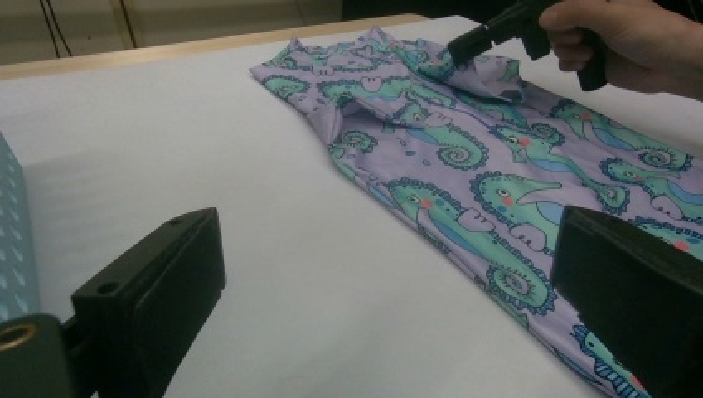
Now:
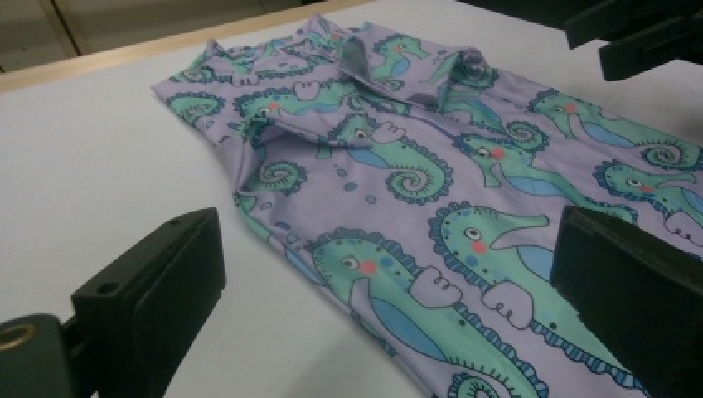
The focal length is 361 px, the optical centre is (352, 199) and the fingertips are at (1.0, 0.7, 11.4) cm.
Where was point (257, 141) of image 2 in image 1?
[341, 113]
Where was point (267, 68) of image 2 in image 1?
[339, 64]
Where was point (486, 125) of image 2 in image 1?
[515, 122]
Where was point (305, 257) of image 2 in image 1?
[383, 190]
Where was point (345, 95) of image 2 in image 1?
[403, 89]
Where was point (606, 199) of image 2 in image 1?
[606, 182]
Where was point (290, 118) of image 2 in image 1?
[365, 100]
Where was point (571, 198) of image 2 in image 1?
[580, 175]
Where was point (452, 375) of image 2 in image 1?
[489, 266]
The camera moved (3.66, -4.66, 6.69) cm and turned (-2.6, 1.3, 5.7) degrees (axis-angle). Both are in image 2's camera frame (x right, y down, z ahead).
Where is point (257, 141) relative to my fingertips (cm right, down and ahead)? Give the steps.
In image 1: (341, 113)
Lens distortion: small
Without the rotation = (341, 113) rotated by (2.6, -1.3, -5.7) degrees = (323, 97)
Shift in x = 323 − 257 = 66 px
Pixels from centre = 323 − 352 = -29 px
Depth = (focal length × move right − pixels from centre × move ahead) ÷ shift = (361 × 3.66 − (-29) × 6.69) ÷ 66 = (1321.26 − (-194.01)) ÷ 66 = 1515.27 ÷ 66 = 23.0 cm
Right of the camera = (x − centre x) × depth ÷ focal length = (257 − 352) × 23.0 ÷ 361 = -6.1 cm
Down from the camera = (y − centre y) × depth ÷ focal length = (141 − 199) × 23.0 ÷ 361 = -3.7 cm
Offset = (right, down, depth) − fingertips = (-6.1, -3.7, 23.0) − (1.0, 0.7, 11.4) = (-7.1, -4.4, 11.6) cm
Between the fingers? no
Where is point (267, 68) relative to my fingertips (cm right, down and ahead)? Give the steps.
In image 1: (339, 64)
Lens distortion: small
Without the rotation = (339, 64) rotated by (2.6, -1.3, -5.7) degrees = (316, 47)
Shift in x = 316 − 267 = 49 px
Pixels from centre = 316 − 352 = -36 px
Depth = (focal length × move right − pixels from centre × move ahead) ÷ shift = (361 × 3.66 − (-36) × 6.69) ÷ 49 = (1321.26 − (-240.84)) ÷ 49 = 1562.1 ÷ 49 = 31.9 cm
Right of the camera = (x − centre x) × depth ÷ focal length = (267 − 352) × 31.9 ÷ 361 = -7.5 cm
Down from the camera = (y − centre y) × depth ÷ focal length = (68 − 199) × 31.9 ÷ 361 = -11.6 cm
Offset = (right, down, depth) − fingertips = (-7.5, -11.6, 31.9) − (1.0, 0.7, 11.4) = (-8.5, -12.3, 20.5) cm
Between the fingers? no
